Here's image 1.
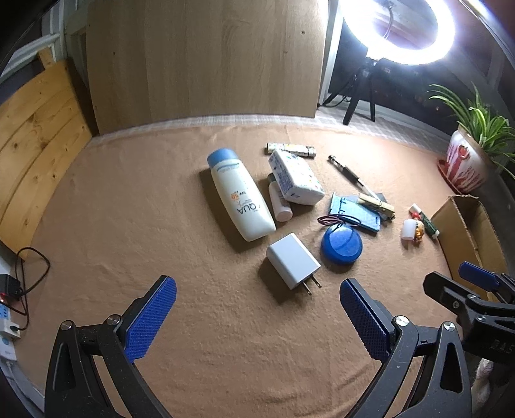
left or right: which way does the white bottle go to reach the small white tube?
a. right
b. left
a
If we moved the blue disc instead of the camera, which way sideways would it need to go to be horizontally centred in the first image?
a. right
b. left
b
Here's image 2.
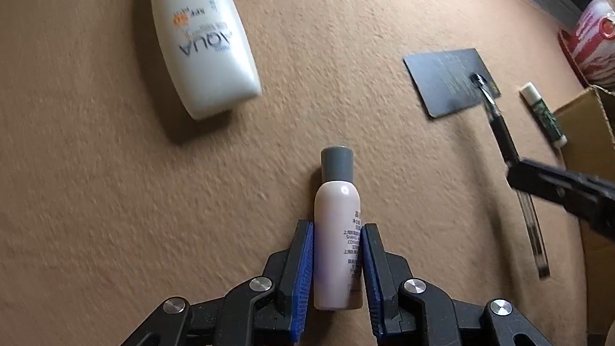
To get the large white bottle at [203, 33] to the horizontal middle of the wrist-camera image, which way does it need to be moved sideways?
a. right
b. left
a
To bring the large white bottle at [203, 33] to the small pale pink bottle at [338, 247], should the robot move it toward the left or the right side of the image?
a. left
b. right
b
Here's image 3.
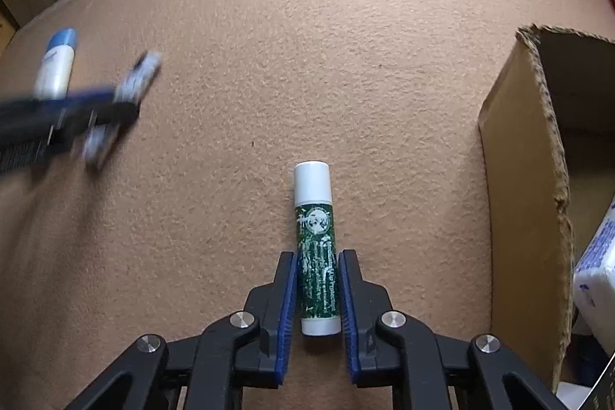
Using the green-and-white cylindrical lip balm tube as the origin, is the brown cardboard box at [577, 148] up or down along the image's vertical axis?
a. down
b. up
b
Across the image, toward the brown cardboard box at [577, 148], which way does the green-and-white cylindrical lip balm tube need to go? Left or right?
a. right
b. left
a
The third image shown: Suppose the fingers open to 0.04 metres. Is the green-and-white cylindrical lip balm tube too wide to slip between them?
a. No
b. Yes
a
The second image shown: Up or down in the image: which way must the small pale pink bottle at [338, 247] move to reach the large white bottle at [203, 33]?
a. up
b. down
a
